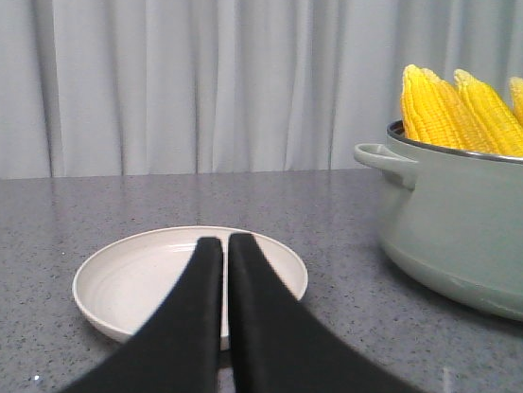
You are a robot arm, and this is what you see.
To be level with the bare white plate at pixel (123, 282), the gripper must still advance 243 mm.
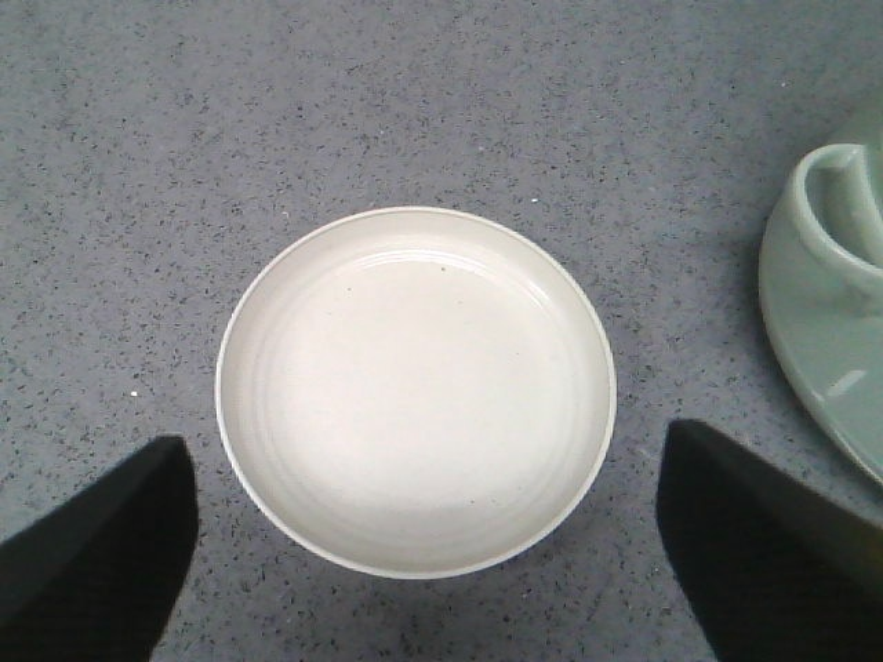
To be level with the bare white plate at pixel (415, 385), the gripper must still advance 209 mm.
